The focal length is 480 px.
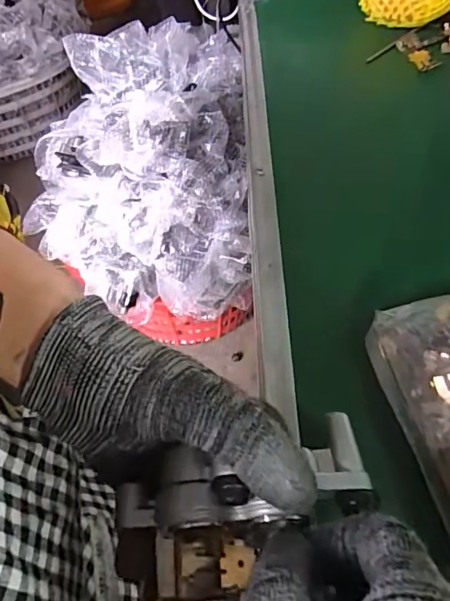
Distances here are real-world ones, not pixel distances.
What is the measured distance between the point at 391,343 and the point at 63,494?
19.4 centimetres

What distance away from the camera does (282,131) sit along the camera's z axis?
17.01 inches

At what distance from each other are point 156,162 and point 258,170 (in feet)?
1.06

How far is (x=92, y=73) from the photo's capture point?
719 mm

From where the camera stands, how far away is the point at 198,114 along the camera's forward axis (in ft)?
2.25

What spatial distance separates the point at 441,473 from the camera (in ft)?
0.86

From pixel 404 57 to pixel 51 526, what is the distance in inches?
18.96

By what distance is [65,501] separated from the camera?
0.761 ft

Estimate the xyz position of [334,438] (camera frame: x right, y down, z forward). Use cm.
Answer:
(5.0, 6.0, 25.1)

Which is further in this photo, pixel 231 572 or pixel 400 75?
pixel 400 75

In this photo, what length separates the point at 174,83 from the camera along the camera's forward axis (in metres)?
0.73

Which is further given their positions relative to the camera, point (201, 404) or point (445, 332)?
point (445, 332)

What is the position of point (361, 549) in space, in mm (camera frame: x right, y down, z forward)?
(47, 83, 196)

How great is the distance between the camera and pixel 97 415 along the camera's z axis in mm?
200

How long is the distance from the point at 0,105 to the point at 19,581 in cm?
133.4

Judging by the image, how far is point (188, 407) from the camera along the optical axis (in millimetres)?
193

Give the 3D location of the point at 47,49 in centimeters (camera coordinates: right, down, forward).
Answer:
(-48.1, -68.0, 115.0)

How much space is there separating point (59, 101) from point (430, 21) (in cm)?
113.4

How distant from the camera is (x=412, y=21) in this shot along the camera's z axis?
0.46 m

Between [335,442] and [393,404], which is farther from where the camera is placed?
[393,404]

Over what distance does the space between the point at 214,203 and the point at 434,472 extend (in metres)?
0.53

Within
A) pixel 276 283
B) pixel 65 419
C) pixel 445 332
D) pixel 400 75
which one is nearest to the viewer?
pixel 65 419

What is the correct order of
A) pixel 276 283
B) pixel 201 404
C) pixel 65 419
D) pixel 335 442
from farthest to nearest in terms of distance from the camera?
pixel 276 283
pixel 335 442
pixel 65 419
pixel 201 404
